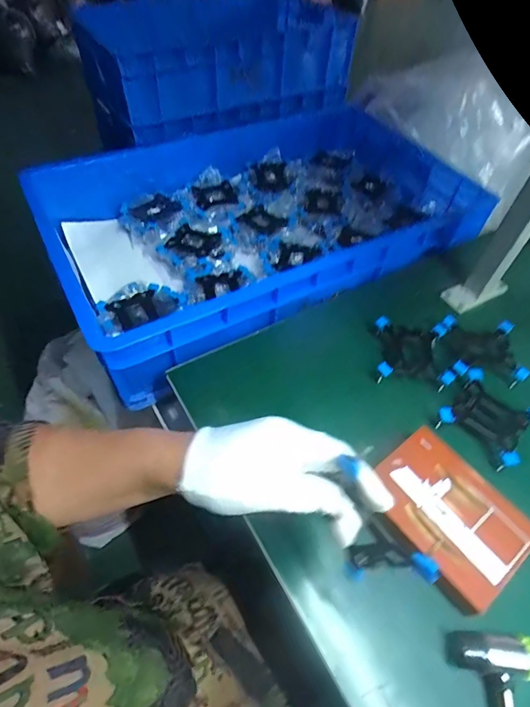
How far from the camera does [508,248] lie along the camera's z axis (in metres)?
0.519

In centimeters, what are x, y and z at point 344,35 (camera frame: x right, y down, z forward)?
(20.9, -83.2, 108.4)

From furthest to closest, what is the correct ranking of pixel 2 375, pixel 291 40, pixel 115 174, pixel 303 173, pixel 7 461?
pixel 291 40, pixel 2 375, pixel 303 173, pixel 115 174, pixel 7 461

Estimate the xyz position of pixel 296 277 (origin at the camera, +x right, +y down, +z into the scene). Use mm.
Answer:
(40, -97, 527)

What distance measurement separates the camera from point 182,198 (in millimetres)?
720

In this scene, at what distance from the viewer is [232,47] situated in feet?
3.176

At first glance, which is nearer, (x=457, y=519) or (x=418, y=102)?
(x=457, y=519)

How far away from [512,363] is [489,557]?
24.6 cm

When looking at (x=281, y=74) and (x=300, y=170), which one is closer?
(x=300, y=170)

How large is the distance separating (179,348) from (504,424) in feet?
1.231

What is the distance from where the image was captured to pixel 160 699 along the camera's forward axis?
269 millimetres

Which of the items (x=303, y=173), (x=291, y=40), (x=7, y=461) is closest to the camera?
(x=7, y=461)

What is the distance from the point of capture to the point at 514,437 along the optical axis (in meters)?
0.439

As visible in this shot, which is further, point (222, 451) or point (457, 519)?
point (457, 519)

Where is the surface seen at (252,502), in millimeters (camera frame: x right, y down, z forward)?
(-8, 101, 281)

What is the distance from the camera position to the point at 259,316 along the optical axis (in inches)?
21.15

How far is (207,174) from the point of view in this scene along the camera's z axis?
0.753 meters

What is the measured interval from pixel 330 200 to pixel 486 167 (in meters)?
0.292

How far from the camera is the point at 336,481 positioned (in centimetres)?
28.2

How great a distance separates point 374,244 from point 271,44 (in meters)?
0.726

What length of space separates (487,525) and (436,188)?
0.577m

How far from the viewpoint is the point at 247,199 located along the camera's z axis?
2.420ft

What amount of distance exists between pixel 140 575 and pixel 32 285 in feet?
1.567
